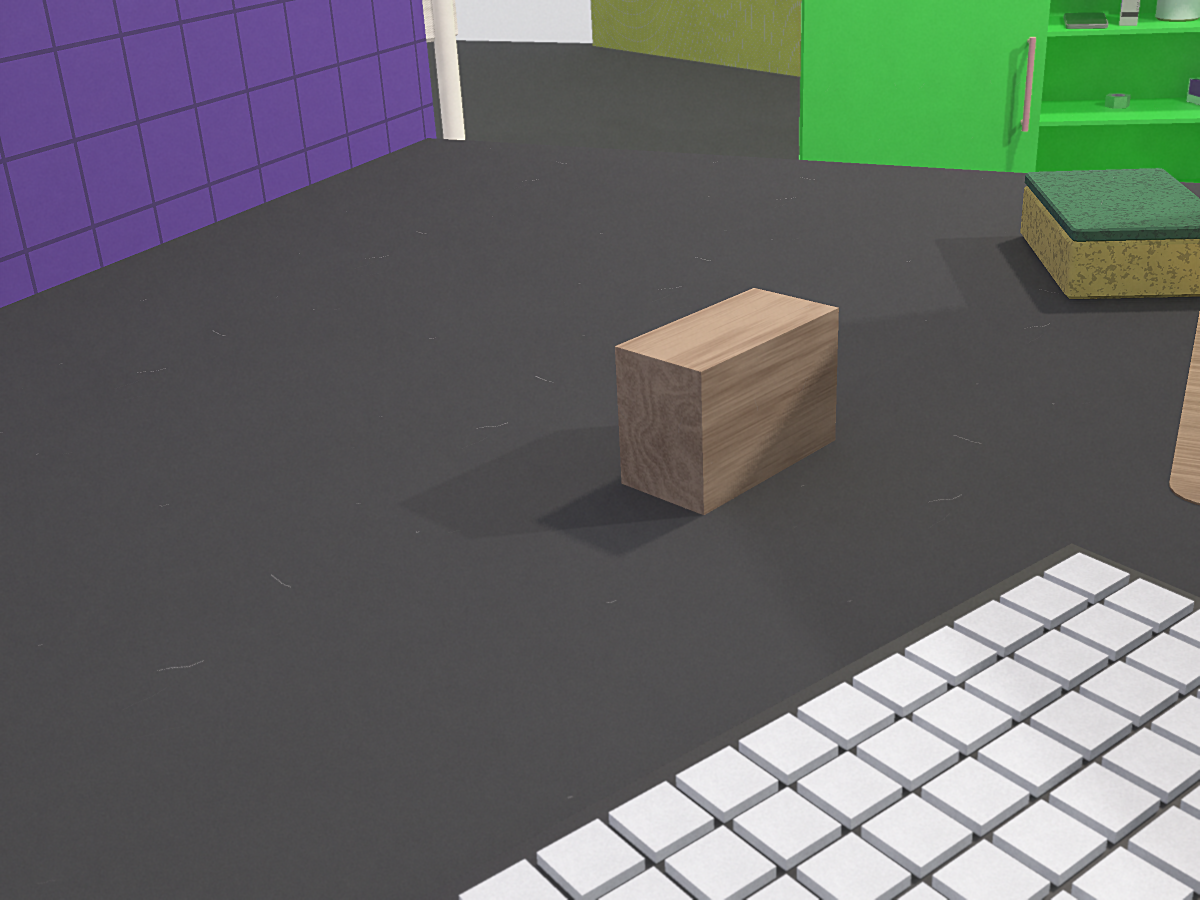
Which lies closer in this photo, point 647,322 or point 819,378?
point 819,378

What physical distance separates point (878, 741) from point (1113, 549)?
0.146m

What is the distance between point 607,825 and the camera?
0.290 meters

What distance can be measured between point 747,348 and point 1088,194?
29.7cm

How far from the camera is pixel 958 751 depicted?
0.991 feet

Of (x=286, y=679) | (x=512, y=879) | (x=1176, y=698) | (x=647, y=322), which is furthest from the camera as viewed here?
(x=647, y=322)

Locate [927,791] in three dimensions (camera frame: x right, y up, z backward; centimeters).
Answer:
(7.1, -7.4, -29.0)

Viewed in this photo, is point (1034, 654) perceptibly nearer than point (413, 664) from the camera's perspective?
Yes

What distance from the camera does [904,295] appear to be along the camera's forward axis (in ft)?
2.079

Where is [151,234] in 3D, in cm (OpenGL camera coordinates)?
(-25.9, 12.5, -77.3)

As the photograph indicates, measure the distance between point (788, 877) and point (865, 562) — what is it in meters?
0.159

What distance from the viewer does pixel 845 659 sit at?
36.6 centimetres

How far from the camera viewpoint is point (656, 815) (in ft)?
0.943

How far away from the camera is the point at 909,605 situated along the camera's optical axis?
389 mm

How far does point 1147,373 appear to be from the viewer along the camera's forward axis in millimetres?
534

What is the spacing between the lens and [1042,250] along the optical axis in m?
0.658

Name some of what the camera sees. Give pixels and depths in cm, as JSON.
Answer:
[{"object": "block", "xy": [726, 397], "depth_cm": 43.7}]

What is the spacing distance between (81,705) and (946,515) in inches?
10.59
